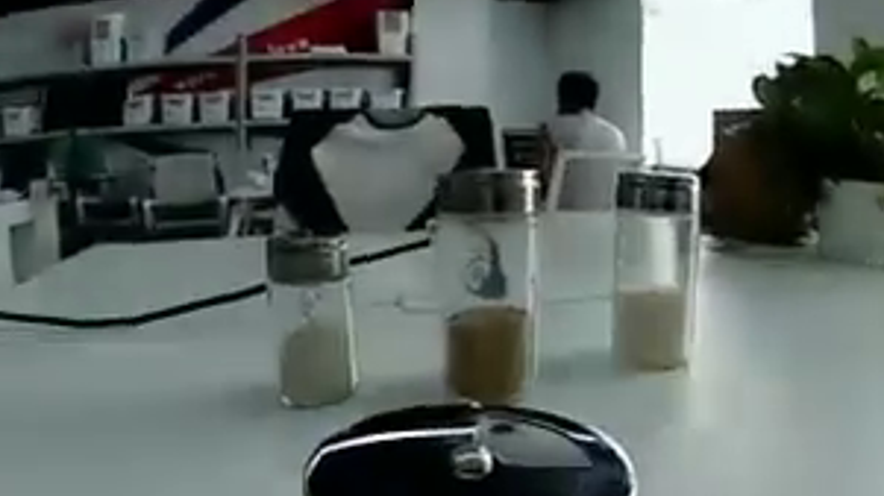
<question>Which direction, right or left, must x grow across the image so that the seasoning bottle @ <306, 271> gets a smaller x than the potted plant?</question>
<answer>right</answer>
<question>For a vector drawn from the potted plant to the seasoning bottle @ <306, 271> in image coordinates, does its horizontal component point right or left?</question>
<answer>left</answer>
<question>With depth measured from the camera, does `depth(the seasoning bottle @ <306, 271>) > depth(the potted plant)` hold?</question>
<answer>no</answer>
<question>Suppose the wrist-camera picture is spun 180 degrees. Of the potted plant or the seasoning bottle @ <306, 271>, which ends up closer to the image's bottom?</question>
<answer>the potted plant</answer>
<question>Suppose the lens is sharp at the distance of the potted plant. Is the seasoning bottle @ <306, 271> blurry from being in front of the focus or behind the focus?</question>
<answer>in front of the focus</answer>
